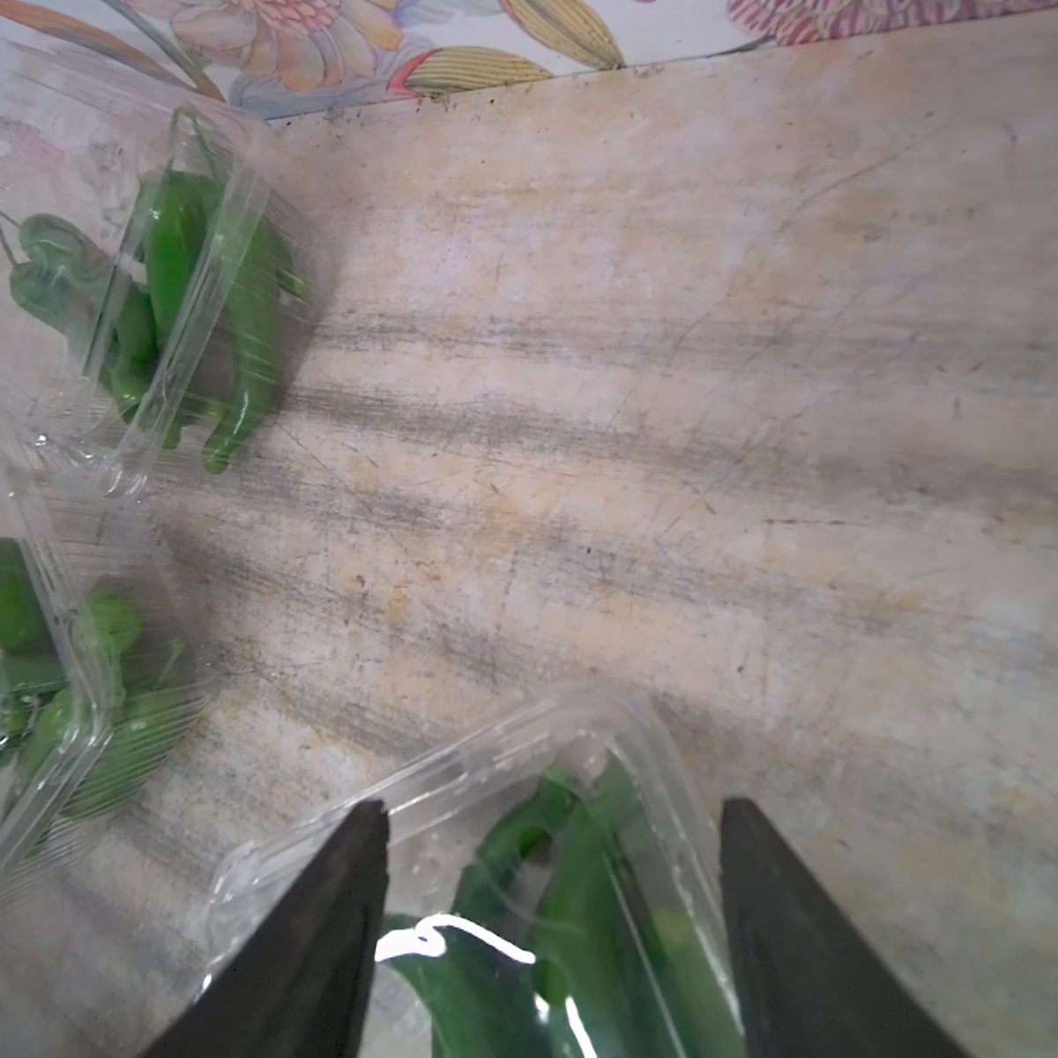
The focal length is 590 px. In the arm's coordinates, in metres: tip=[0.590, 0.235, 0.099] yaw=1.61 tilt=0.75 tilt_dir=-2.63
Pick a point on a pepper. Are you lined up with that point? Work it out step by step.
Pepper: pixel (3, 592)
Where the gripper would land if lowered straight down: (667, 751)
Error right in the picture ≈ -0.232 m
Error up in the picture ≈ 0.042 m
Picture right, in the arm's axes = (cos(yaw), sin(yaw)) = (cos(1.61), sin(1.61)) = (-0.039, 0.999)
Picture up, in the arm's axes = (-sin(yaw), cos(yaw)) = (-0.999, -0.039)
Move = error right × picture right + error up × picture up = -0.232 × (-0.039, 0.999) + 0.042 × (-0.999, -0.039) = (-0.033, -0.233) m
Target = tip + move = (0.590, 0.235) + (-0.033, -0.233) = (0.557, 0.002) m
Length of the move = √((-0.033)² + (-0.233)²) = 0.235 m
Lined up (within 0.02 m)? 0.235 ≥ 0.02, so no
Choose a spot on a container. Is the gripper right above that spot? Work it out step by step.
Container: pixel (39, 302)
Where the gripper would land if lowered straight down: (667, 751)
Error right in the picture ≈ -0.250 m
Error up in the picture ≈ 0.155 m
Picture right, in the arm's axes = (cos(yaw), sin(yaw)) = (cos(1.61), sin(1.61)) = (-0.039, 0.999)
Picture up, in the arm's axes = (-sin(yaw), cos(yaw)) = (-0.999, -0.039)
Move = error right × picture right + error up × picture up = -0.250 × (-0.039, 0.999) + 0.155 × (-0.999, -0.039) = (-0.145, -0.256) m
Target = tip + move = (0.590, 0.235) + (-0.145, -0.256) = (0.445, -0.021) m
Length of the move = √((-0.145)² + (-0.256)²) = 0.294 m
Lined up (within 0.02 m)? 0.294 ≥ 0.02, so no
